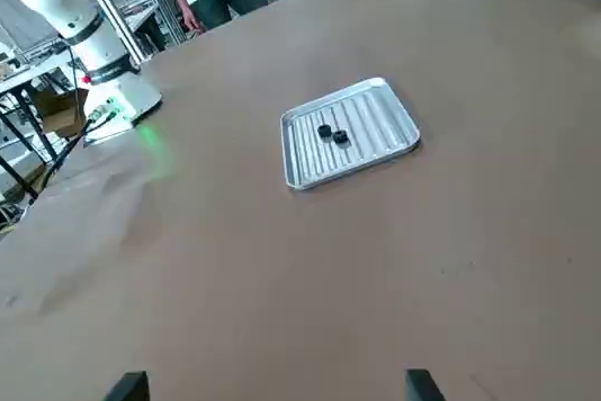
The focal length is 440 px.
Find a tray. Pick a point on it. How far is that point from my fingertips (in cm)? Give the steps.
Where the fingertips would meet: pixel (281, 372), depth ≈ 15.6 cm
Tray: pixel (365, 109), depth ≈ 72.4 cm
Forward = object depth − fingertip depth = 72.4 − 15.6 = 56.8 cm
Right of the fingertips ≈ 10.8 cm
Down from the fingertips ≈ -23.7 cm
Distance = √(forward² + right² + down²) = √(56.8² + 10.8² + (-23.7)²) = 62.5 cm
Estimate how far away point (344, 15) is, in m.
1.175
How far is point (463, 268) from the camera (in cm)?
42.0
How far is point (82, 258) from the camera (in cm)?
70.3
